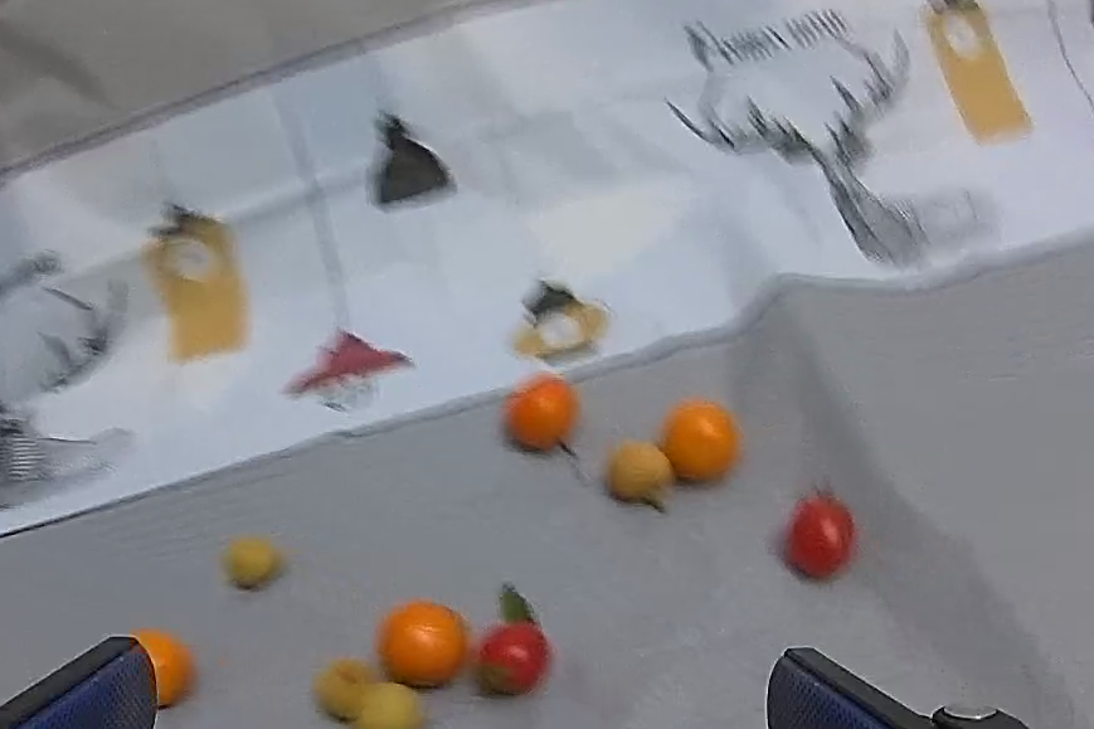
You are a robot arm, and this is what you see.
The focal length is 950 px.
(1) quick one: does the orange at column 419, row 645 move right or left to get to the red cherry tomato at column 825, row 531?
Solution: right
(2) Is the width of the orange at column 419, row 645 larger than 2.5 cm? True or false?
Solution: True.
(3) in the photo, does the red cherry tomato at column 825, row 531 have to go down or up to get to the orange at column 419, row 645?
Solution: down
